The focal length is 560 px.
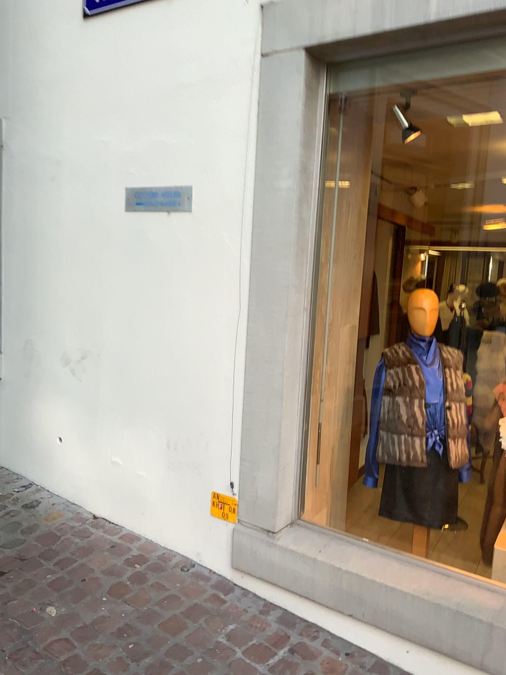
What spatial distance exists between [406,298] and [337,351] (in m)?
0.42

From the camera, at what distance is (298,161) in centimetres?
215

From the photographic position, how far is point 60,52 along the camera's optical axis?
2.79 m

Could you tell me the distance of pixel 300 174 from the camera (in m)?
2.16

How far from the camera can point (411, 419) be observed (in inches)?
101

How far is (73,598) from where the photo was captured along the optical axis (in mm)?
2209

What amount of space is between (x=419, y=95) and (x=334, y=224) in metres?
0.69

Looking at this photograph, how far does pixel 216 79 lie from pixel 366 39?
66 centimetres

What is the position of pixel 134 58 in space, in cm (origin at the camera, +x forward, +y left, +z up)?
(254, 54, 126)

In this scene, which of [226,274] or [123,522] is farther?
[123,522]

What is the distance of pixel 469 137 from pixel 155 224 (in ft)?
6.84

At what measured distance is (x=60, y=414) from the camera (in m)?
3.00

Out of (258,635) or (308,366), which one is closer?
(258,635)

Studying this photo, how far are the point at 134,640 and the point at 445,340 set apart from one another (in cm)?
310

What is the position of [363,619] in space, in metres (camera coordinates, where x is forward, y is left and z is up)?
(2.09, -0.41, -1.06)

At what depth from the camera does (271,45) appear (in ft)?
7.07

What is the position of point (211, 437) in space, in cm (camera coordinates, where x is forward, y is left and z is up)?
(247, 19, -45)

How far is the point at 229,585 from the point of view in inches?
93.8

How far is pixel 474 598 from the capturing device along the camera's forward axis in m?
1.88

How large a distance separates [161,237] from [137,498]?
1261 mm

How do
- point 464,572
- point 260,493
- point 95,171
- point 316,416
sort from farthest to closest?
point 95,171, point 316,416, point 260,493, point 464,572

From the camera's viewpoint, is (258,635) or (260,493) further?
(260,493)

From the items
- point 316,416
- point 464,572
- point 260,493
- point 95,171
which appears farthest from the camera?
point 95,171
